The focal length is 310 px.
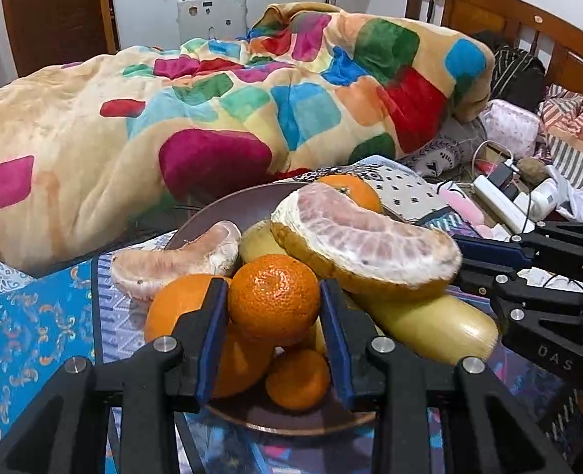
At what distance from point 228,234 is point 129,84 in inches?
21.62

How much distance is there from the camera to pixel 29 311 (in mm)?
177

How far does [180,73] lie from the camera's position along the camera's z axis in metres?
0.681

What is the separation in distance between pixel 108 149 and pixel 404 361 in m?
0.452

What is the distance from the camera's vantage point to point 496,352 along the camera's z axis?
17.3 cm

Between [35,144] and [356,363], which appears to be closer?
[356,363]

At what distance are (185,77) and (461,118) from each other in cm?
68.5

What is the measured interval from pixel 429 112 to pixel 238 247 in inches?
18.87

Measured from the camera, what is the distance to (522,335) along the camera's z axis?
4.07 inches

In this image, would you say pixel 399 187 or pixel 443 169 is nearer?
pixel 399 187

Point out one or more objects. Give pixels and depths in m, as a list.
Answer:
- bright patchwork plush blanket (195,122): 0.386 m
- small dimpled orange mandarin (275,299): 0.111 m

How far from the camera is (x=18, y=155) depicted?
1.102 feet

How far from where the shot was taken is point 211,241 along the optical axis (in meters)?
0.209

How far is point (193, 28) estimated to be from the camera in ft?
4.037

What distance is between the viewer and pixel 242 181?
0.406m

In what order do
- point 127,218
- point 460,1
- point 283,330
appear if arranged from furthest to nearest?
point 460,1, point 127,218, point 283,330

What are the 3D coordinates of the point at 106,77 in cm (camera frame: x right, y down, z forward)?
(-44.6, -37.6, 56.6)

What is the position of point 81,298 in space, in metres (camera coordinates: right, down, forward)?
(-0.163, 0.052, 0.197)
